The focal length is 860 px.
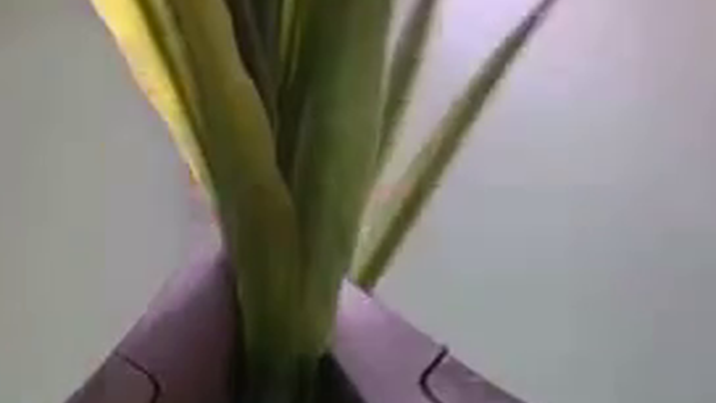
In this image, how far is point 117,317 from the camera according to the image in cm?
38.3

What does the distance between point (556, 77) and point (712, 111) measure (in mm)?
67

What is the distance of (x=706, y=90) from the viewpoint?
1.346 feet

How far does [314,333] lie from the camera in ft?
0.270

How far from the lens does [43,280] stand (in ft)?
1.323

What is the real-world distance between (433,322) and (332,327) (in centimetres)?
28.0

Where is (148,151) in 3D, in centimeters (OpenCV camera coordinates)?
(-11.3, -2.7, 44.8)

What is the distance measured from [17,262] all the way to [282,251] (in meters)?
0.353

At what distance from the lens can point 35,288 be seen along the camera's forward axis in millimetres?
401

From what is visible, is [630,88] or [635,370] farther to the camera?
[630,88]

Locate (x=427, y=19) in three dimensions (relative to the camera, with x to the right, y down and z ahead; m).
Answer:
(0.036, -0.099, 0.473)

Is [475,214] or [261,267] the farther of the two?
[475,214]

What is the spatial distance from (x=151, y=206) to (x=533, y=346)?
192 mm

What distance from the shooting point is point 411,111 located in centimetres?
43.3

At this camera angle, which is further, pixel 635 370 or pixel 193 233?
pixel 193 233

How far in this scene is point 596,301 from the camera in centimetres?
35.4

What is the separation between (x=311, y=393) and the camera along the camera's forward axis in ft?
0.270

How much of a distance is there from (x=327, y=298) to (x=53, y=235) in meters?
0.366

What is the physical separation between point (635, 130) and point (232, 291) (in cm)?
34.3

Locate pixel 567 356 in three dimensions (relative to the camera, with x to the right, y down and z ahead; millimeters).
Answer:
(75, 57, 342)

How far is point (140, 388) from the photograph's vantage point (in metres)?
0.067

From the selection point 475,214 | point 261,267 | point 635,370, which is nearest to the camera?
point 261,267

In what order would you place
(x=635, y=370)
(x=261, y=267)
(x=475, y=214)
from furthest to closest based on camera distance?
(x=475, y=214) → (x=635, y=370) → (x=261, y=267)
